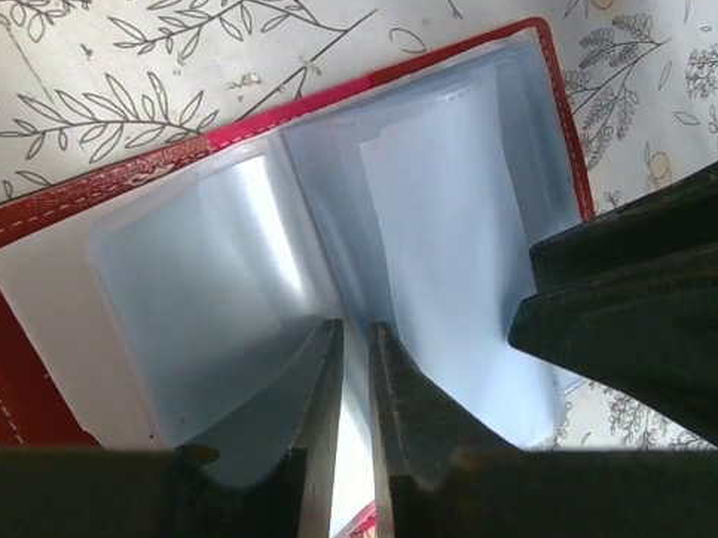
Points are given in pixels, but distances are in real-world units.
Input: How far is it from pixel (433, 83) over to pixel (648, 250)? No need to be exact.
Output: 64 mm
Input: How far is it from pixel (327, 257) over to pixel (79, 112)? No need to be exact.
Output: 61 mm
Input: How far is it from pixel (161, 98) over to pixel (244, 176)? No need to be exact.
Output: 23 mm
